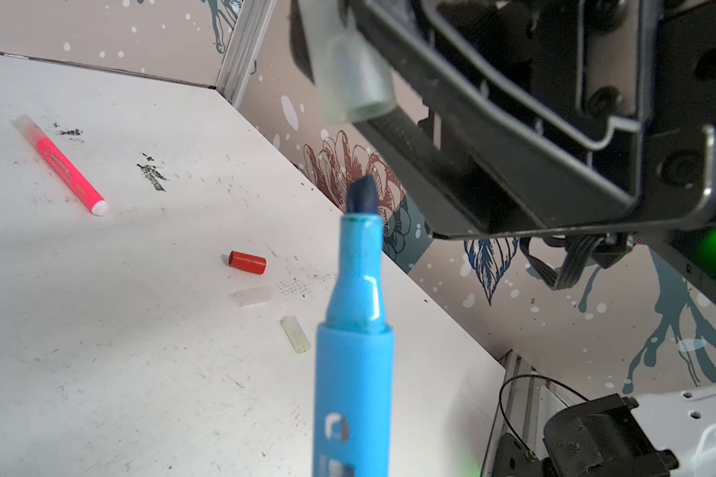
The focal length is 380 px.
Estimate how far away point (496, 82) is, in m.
0.077
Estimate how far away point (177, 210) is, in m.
0.428
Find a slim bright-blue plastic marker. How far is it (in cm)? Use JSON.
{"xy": [347, 476], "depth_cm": 6.2}
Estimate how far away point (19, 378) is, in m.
0.239
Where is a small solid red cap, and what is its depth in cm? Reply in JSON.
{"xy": [243, 262], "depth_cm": 41.3}
